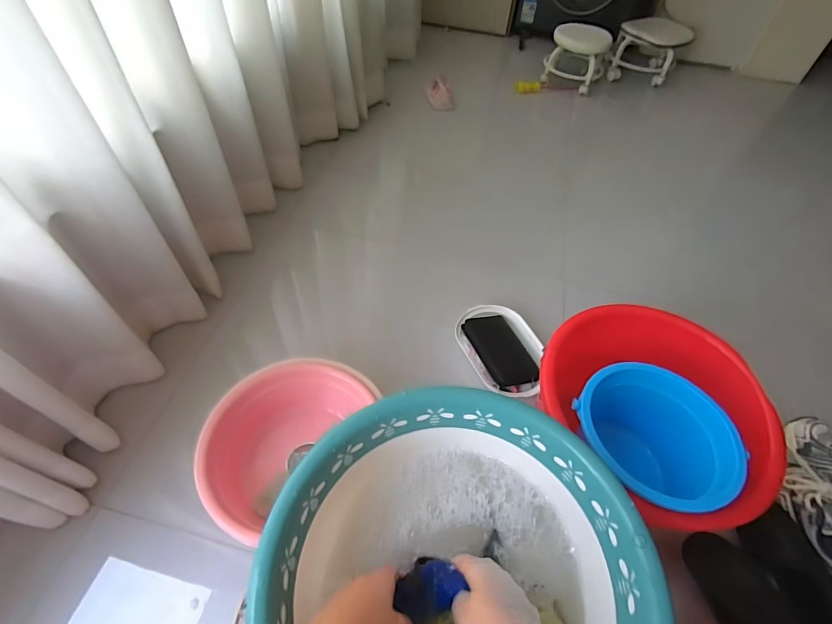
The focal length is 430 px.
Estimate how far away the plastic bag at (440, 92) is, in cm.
172.1
